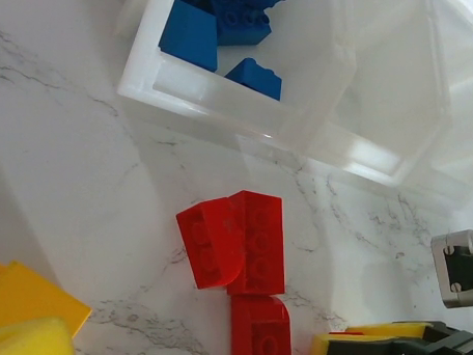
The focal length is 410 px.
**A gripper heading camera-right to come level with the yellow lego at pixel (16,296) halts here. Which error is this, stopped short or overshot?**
overshot

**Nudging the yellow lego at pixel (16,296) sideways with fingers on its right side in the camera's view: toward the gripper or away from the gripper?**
away from the gripper

